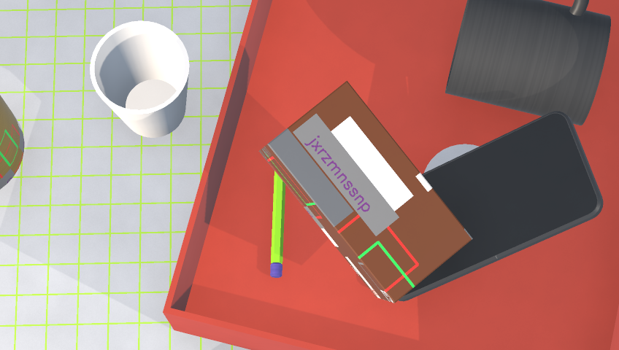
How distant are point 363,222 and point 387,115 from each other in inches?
6.42

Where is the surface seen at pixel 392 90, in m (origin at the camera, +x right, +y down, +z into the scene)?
(0.060, -0.062, 0.966)

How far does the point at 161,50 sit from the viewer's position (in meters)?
0.921

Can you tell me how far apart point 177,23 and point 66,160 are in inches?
5.14

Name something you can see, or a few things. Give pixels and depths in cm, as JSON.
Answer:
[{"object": "phone", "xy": [514, 194], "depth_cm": 88.1}, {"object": "cup", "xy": [142, 76], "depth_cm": 96.1}]

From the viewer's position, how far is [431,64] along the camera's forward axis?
0.972m

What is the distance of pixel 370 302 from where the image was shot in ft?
3.033

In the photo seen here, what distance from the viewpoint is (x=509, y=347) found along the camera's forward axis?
0.916 metres

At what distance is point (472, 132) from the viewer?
958mm

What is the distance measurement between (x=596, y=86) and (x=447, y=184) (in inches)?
4.72

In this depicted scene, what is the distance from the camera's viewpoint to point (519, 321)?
3.021 ft

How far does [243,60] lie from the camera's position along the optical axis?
2.982 feet

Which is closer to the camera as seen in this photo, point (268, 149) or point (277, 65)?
point (268, 149)

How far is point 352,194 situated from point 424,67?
7.41 inches

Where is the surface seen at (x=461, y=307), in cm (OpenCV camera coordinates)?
(10.6, 9.2, 92.4)

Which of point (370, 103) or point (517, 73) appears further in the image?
point (370, 103)

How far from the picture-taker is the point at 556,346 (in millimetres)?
916

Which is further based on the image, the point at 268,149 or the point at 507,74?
the point at 507,74
